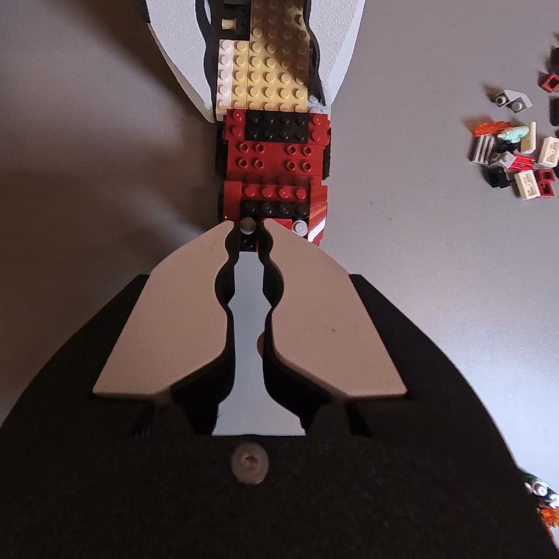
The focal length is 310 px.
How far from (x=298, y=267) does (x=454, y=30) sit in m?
0.195

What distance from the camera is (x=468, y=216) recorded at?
0.193 metres

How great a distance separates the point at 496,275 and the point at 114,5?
0.907 ft

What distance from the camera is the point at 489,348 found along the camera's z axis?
201mm

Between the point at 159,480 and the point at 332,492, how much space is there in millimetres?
26

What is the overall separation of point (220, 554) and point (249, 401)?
0.481ft

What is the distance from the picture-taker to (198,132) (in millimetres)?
171

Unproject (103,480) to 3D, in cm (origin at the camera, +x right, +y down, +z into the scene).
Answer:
(-2.7, 3.0, 4.9)

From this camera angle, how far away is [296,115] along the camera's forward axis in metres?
0.150

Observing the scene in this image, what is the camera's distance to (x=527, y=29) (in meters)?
0.187

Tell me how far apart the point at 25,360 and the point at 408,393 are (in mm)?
199

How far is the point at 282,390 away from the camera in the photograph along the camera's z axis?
0.252 feet

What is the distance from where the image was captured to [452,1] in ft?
0.593

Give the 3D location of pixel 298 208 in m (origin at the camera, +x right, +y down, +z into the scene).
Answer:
(0.008, -0.034, 0.143)

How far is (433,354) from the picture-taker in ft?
0.254

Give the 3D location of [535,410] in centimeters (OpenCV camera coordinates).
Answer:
(14.5, 7.3, 20.6)

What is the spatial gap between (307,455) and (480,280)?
18.4 centimetres

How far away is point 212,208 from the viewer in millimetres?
176
